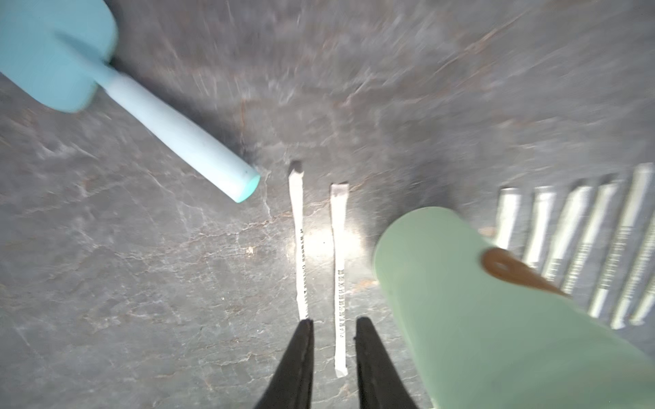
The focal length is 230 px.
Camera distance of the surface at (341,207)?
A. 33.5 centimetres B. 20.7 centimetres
B

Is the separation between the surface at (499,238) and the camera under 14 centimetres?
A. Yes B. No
B

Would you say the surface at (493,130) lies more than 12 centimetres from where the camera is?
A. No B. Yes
B

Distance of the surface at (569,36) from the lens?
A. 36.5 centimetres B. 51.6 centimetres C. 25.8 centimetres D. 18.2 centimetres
D

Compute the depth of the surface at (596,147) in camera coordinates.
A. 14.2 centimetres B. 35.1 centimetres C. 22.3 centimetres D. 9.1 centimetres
C

